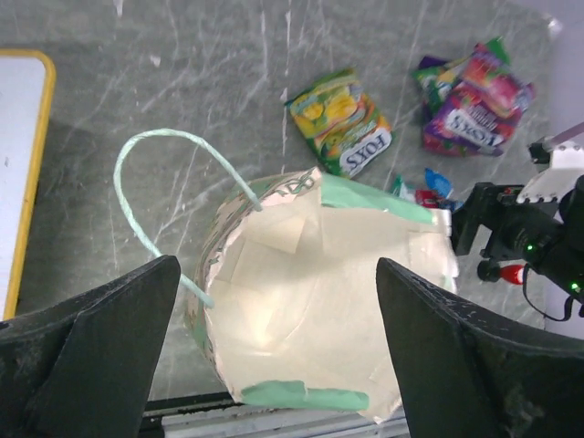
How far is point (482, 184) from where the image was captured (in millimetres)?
414

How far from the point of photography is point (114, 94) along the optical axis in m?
0.43

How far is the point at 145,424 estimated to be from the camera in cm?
44.0

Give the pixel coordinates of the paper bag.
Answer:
(319,301)

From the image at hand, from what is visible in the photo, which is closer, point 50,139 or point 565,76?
point 50,139

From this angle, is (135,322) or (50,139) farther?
(50,139)

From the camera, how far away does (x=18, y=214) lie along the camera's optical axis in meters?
0.28

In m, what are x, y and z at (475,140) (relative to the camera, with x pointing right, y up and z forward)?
(0.282, 0.123, 0.541)

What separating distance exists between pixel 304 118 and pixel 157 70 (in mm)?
204

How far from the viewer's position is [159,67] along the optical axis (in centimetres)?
45.5

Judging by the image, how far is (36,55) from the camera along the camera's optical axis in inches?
11.55

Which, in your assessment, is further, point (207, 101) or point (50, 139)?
point (207, 101)

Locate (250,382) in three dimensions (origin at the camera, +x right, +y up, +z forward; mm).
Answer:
(-28, -110, 243)

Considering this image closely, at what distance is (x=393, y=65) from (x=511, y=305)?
1.689 ft

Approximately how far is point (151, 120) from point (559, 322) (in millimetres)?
879

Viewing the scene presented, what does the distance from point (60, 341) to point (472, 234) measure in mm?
460

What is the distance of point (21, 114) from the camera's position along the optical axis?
29.0 cm

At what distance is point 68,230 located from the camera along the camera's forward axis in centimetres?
41.5
